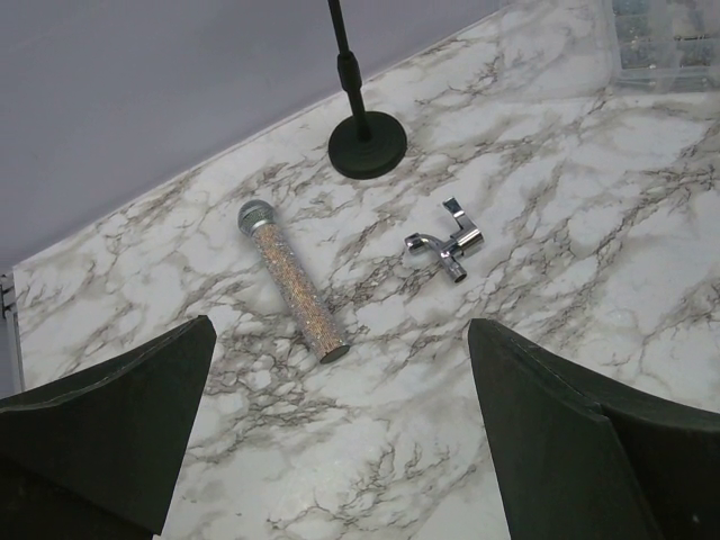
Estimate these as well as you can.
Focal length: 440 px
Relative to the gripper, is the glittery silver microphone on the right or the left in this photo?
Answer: left
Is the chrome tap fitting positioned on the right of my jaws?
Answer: yes
